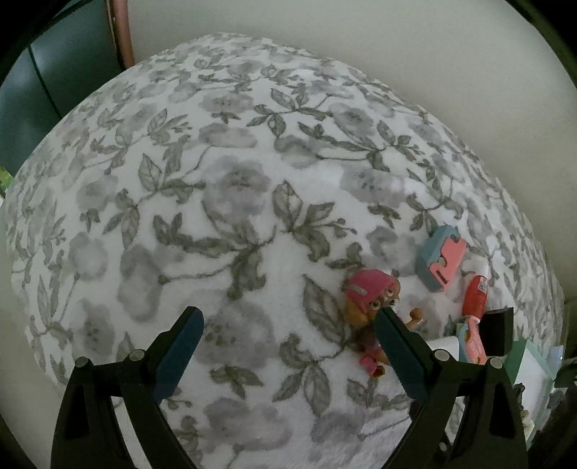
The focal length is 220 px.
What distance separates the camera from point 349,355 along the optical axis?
0.150 metres

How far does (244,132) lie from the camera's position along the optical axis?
215mm

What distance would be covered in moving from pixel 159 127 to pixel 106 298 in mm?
202

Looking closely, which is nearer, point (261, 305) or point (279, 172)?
point (261, 305)

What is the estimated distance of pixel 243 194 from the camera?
0.607ft

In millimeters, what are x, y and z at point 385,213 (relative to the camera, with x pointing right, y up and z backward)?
(95, 34, -198)

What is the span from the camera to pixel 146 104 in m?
0.225

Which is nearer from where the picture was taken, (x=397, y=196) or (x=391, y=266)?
(x=391, y=266)

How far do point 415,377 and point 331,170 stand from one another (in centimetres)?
17.9

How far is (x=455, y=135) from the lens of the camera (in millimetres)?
286

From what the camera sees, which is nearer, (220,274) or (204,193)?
(220,274)

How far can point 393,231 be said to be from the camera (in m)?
0.193

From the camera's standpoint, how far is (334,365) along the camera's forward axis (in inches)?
5.77

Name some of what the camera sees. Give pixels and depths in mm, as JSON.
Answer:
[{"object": "floral tabletop", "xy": [230, 202], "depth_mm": 181}, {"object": "pink-and-blue case", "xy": [442, 258], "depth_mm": 170}, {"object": "red bottle", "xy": [475, 294], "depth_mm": 165}]

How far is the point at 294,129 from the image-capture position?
0.224 metres

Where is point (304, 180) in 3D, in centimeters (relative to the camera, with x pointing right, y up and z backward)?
(1.5, 6.1, -19.4)

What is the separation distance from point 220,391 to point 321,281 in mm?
114
